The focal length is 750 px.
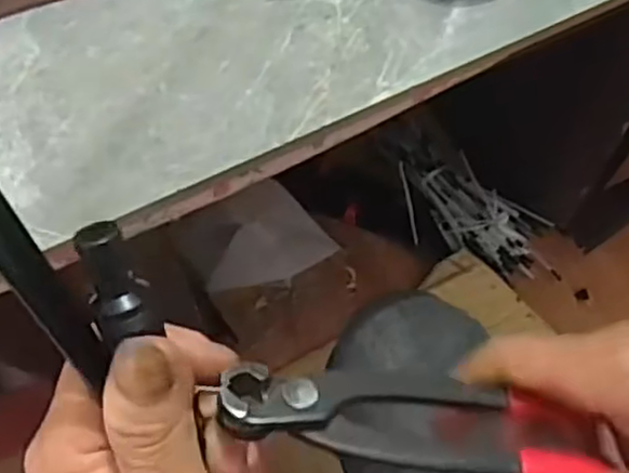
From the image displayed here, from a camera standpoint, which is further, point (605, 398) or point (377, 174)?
point (377, 174)

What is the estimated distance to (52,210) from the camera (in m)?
0.370

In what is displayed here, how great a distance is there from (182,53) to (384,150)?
0.911 meters

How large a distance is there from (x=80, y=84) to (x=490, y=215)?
33.99 inches

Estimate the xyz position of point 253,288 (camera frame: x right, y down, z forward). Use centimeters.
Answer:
(-9.9, 8.4, 122.5)

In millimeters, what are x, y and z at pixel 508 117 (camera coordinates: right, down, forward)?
(272, -166, 1051)

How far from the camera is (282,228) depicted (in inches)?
46.35

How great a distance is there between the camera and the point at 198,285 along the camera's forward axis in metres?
1.163

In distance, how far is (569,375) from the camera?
247 mm

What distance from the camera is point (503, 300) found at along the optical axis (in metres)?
1.173

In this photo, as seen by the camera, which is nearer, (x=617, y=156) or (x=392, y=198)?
(x=617, y=156)

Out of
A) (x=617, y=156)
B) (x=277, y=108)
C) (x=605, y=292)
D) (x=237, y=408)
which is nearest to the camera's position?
(x=237, y=408)

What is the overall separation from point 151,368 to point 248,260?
3.221 feet

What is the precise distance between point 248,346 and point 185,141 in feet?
2.877

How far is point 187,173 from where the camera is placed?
14.75 inches

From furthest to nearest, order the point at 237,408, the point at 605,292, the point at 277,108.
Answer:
1. the point at 605,292
2. the point at 277,108
3. the point at 237,408

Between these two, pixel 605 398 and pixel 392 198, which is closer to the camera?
pixel 605 398

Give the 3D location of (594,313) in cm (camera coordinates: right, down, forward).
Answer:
(45.0, 12.3, 120.4)

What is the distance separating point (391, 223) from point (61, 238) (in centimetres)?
88.5

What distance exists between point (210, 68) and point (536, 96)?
0.694 meters

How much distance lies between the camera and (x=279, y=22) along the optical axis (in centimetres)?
42.2

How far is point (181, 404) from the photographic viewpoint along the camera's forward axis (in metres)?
0.215

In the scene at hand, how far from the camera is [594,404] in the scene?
0.241 meters
